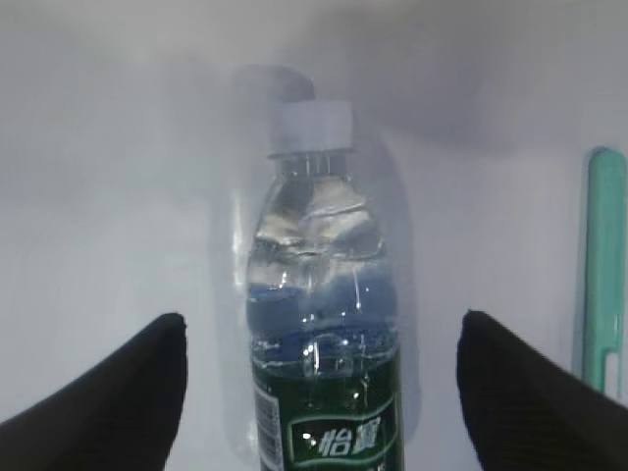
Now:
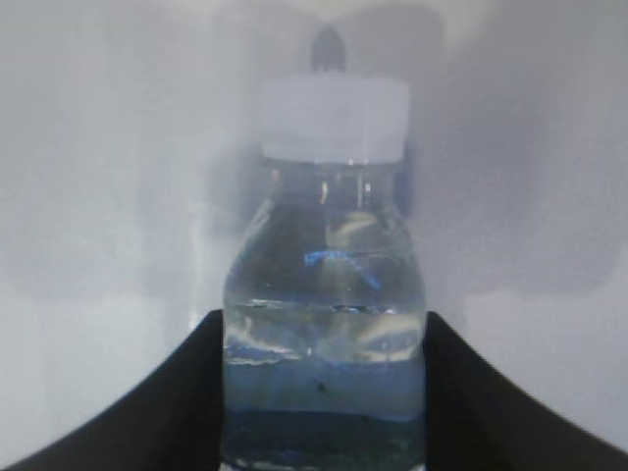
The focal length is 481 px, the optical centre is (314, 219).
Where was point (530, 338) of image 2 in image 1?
[447, 260]
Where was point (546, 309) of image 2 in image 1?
[453, 238]
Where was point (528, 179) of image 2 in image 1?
[422, 152]
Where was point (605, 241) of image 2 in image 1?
[483, 185]
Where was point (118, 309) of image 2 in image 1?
[165, 284]
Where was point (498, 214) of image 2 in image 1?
[408, 178]
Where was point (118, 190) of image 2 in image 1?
[154, 203]
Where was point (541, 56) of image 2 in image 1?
[413, 72]
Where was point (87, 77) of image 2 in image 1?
[125, 132]
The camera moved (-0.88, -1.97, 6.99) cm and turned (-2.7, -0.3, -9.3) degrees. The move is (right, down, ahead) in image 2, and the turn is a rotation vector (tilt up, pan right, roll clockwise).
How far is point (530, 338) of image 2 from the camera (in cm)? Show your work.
Match in image 1: (447, 260)
Lens distortion: small
With the camera's turn undone = (447, 260) rotated by (2.7, 0.3, 9.3) degrees = (443, 258)
Shift in x = 443 − 530 = -87 px
Pixels from centre = 443 − 314 = 129 px
Depth = (focal length × move right − pixels from centre × move ahead) ÷ shift = (481 × (-0.88) − 129 × 6.99) ÷ (-87) = (-423.28 − 901.71) ÷ (-87) = -1324.99 ÷ (-87) = 15.2 cm
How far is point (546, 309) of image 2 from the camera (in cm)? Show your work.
Match in image 1: (453, 238)
Lens distortion: small
With the camera's turn undone = (453, 238) rotated by (2.7, 0.3, 9.3) degrees = (452, 238)
Shift in x = 452 − 546 = -94 px
Pixels from centre = 452 − 314 = 138 px
Depth = (focal length × move right − pixels from centre × move ahead) ÷ shift = (481 × (-0.88) − 138 × 6.99) ÷ (-94) = (-423.28 − 964.62) ÷ (-94) = -1387.9 ÷ (-94) = 14.8 cm
